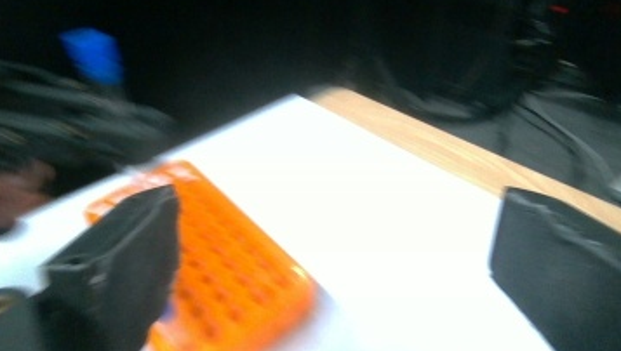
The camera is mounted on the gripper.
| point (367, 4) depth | 58.3 in. |
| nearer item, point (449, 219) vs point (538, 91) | Point (449, 219). |
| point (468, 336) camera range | 11.9 in. |
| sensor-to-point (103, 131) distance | 7.5 in. |
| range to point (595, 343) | 2.8 in. |
